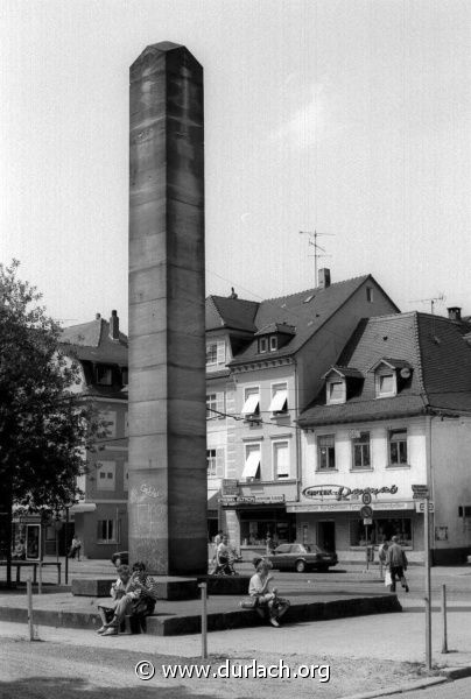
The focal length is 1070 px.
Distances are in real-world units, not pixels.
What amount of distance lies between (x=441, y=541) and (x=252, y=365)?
1470 cm

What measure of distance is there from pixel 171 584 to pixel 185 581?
39cm

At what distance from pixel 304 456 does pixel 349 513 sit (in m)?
4.26

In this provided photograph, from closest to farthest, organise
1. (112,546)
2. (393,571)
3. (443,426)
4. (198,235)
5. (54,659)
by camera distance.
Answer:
1. (54,659)
2. (198,235)
3. (393,571)
4. (443,426)
5. (112,546)

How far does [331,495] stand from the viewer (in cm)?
5206

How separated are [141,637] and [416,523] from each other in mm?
32709

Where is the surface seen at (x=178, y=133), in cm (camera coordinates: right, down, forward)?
(-123, -470, 2317)

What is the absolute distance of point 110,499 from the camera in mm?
64562

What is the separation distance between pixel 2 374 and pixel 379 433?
24.3 meters

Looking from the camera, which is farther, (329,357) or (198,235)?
(329,357)

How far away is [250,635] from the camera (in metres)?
17.3

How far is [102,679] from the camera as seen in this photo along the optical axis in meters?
12.7

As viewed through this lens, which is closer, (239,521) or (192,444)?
(192,444)

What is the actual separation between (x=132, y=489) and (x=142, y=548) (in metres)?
1.25

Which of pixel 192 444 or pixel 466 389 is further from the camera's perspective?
pixel 466 389

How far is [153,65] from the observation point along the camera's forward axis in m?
23.5

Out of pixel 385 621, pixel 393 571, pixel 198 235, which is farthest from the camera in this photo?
pixel 393 571

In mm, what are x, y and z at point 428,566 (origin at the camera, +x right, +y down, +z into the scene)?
(2528, 2849, 13977)

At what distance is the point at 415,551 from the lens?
47.8m

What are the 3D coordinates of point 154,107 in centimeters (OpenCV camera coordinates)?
(-177, -527, 2325)

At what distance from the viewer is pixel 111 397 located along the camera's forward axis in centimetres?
6669

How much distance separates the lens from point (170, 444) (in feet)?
72.5

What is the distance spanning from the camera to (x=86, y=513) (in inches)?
2493
